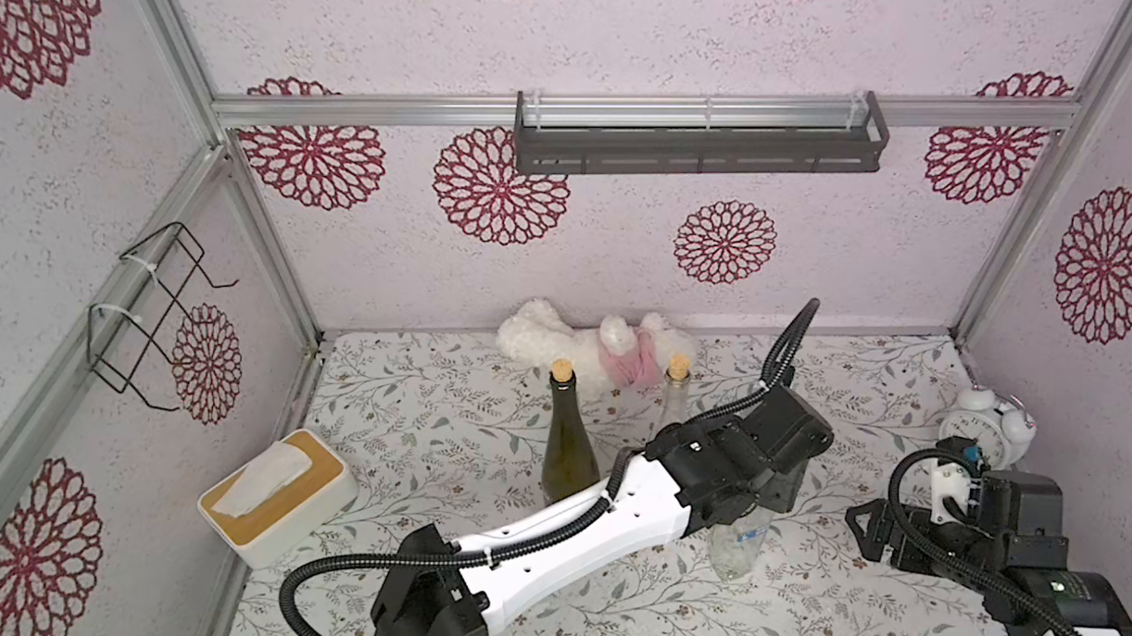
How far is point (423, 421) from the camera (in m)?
1.113
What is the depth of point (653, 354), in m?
1.086
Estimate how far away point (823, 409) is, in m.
1.136
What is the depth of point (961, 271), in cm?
119.0
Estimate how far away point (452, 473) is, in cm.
105.4
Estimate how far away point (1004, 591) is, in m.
0.544
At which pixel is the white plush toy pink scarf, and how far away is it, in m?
(618, 355), 1.055 m
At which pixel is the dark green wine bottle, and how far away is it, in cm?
(566, 450), 81.9 cm
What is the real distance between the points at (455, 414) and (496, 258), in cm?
27.4
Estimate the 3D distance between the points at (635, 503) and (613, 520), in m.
0.022
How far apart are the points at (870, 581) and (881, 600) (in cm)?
2.9
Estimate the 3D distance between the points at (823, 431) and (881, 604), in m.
0.440
